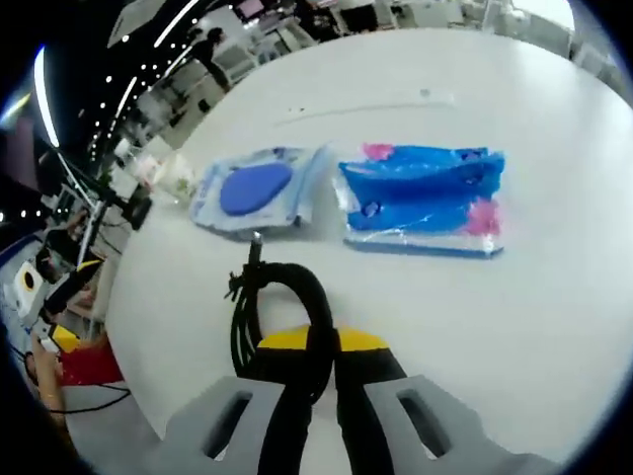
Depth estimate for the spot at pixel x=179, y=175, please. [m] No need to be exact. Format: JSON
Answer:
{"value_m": 0.27}
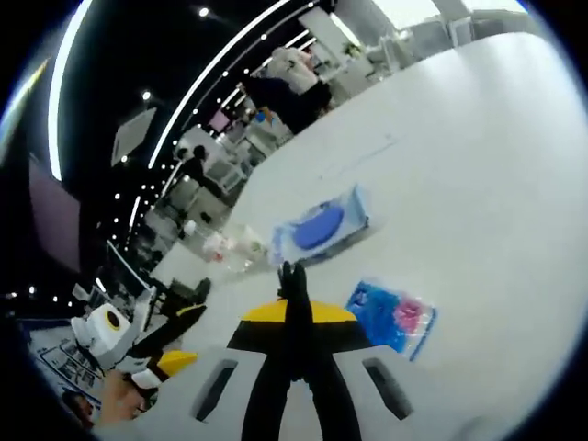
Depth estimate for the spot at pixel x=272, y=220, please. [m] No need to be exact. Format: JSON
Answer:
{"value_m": 0.52}
